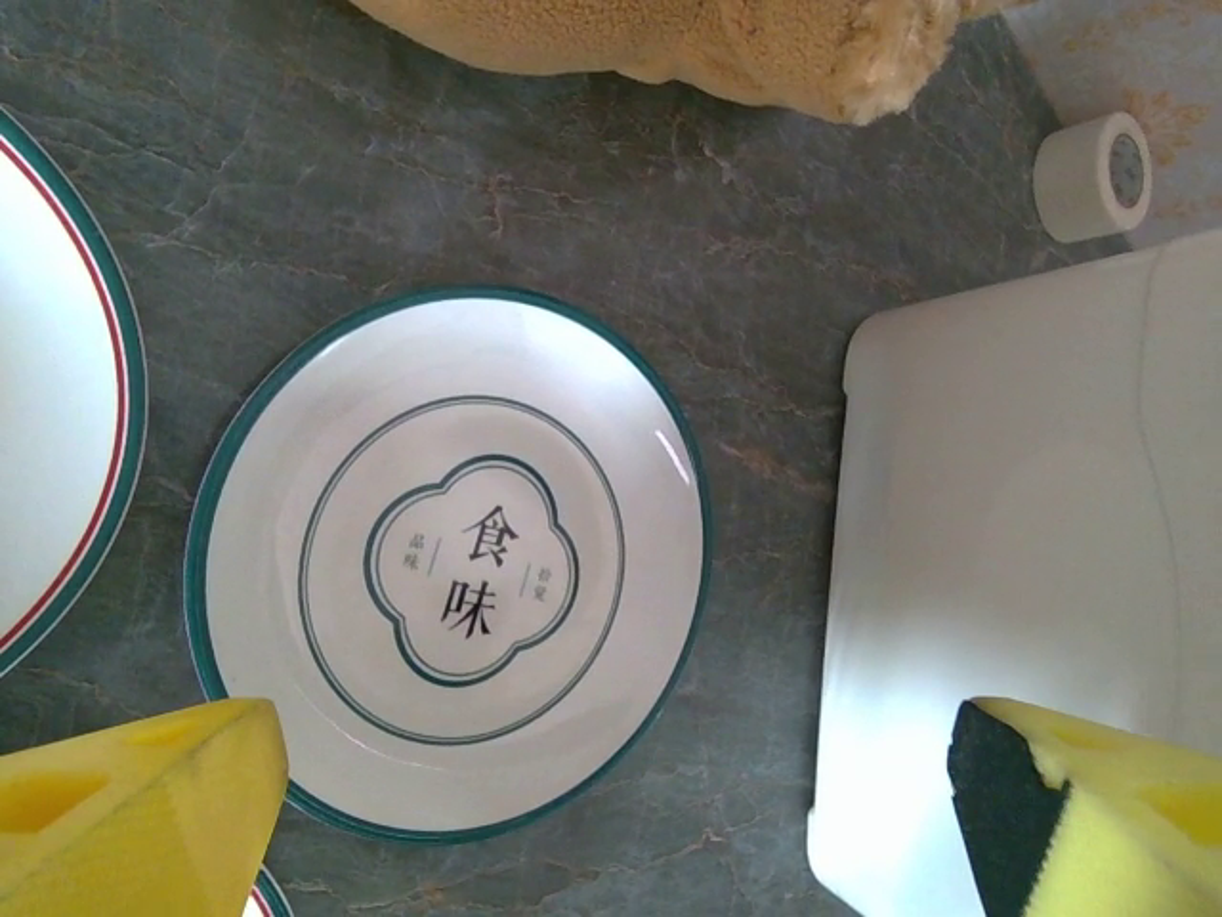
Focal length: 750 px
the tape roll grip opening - 0.071 m
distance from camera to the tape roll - 0.417 m
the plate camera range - 0.249 m
